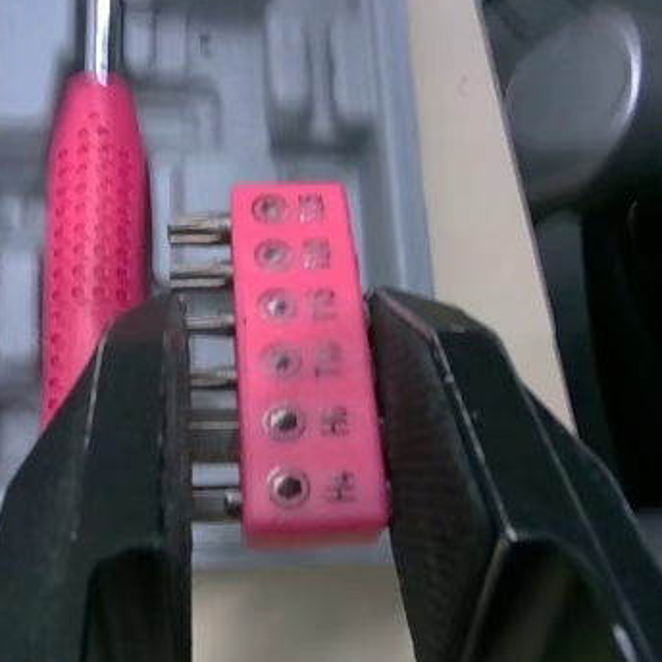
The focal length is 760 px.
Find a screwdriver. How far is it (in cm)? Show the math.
Position in the image: (95, 276)
Endpoints: (49, 170), (145, 170)
Size in pixels = 145 − 49 = 96 px
Real size ≈ 2.2 cm
Depth = focal length × real size ÷ size in pixels = 760 × 2.2 ÷ 96 = 17.4 cm
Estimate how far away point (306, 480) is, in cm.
8.1
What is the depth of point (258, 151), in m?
0.189
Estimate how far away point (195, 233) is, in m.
0.103
